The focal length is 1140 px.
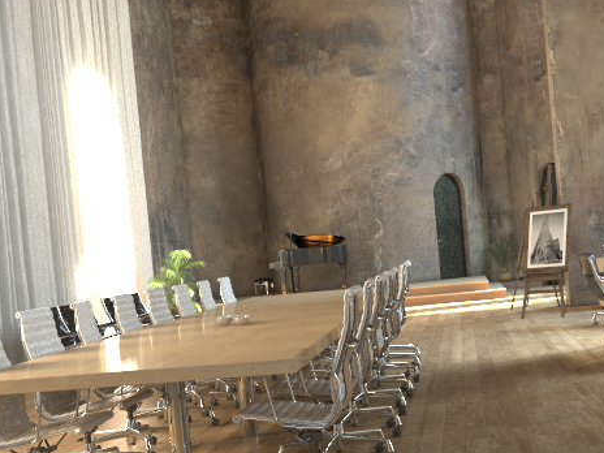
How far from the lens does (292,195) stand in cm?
2529

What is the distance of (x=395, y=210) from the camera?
2445 centimetres

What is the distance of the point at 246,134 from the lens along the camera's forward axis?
26.3 m

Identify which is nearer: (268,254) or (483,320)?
(483,320)

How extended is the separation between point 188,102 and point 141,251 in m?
5.87

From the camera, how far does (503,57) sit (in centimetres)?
2584

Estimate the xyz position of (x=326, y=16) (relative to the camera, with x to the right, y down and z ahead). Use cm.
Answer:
(50, -444, 2468)

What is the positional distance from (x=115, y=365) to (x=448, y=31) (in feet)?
68.5

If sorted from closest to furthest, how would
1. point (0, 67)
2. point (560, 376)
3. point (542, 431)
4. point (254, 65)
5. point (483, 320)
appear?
point (542, 431) → point (560, 376) → point (0, 67) → point (483, 320) → point (254, 65)

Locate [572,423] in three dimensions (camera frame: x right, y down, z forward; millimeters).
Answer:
(1668, 1221, 7055)

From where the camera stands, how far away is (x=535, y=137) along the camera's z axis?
24.9m

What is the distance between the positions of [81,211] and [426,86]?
9844mm

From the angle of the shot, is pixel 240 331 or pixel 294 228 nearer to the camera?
pixel 240 331

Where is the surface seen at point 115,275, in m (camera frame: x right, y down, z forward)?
(-3.08, 0.81, 18.76)

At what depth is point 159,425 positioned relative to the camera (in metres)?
8.59

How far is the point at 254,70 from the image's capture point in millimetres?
26461

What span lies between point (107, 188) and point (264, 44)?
26.1 feet

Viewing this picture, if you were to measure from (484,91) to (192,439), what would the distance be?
19.5 meters

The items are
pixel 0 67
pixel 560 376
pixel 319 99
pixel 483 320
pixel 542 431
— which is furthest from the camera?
pixel 319 99

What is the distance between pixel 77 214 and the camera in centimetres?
1722

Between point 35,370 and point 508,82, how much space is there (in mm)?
21403

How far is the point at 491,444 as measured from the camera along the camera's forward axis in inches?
259

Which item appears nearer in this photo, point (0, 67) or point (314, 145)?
point (0, 67)
